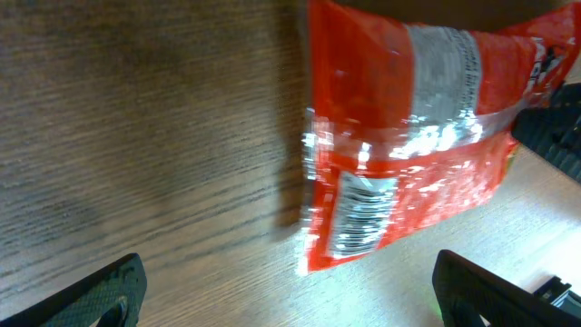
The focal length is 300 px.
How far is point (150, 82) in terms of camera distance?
8.9 cm

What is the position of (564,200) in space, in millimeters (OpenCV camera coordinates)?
(301, 40, 322)

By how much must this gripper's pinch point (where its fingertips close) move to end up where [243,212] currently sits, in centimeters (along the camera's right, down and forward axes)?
(-1.9, -1.3, 3.0)

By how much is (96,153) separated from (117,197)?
0.02m

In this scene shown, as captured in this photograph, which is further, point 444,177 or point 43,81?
point 444,177

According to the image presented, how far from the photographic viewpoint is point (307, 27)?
0.10 metres

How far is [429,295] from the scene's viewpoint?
255 millimetres

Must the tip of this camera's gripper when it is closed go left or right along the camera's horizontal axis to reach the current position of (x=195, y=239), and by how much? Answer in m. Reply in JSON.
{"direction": "left", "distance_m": 0.038}

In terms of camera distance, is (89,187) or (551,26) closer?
(89,187)

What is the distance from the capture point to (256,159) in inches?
4.63

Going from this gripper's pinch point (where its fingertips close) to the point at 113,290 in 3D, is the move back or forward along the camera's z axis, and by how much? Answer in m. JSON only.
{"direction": "back", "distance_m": 0.017}

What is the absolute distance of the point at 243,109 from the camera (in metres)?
0.11

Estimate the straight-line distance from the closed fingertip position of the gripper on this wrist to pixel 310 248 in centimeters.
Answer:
5.2

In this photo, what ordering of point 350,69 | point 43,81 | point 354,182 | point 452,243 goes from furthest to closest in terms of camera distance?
1. point 452,243
2. point 354,182
3. point 350,69
4. point 43,81

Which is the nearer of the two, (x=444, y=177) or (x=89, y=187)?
(x=89, y=187)

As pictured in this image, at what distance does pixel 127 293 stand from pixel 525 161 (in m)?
0.28

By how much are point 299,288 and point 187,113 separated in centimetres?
11.5

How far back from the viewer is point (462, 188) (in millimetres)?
158

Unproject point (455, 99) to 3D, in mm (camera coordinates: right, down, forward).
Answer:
(67, -26, 120)

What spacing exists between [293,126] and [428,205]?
0.09 m

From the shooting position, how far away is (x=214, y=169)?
0.11 metres

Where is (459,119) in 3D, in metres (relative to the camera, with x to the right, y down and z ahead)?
(0.073, -0.019, 0.126)

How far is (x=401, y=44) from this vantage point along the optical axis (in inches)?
4.09

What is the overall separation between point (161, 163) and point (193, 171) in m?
0.01

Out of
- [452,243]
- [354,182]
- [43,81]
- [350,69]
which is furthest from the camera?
[452,243]

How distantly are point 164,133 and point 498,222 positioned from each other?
287 mm

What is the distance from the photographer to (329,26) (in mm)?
102
